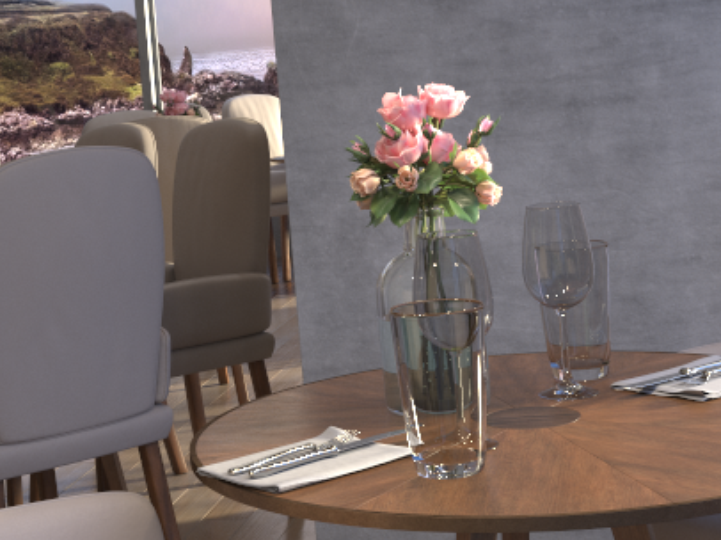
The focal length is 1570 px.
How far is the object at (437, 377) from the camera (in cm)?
169.8
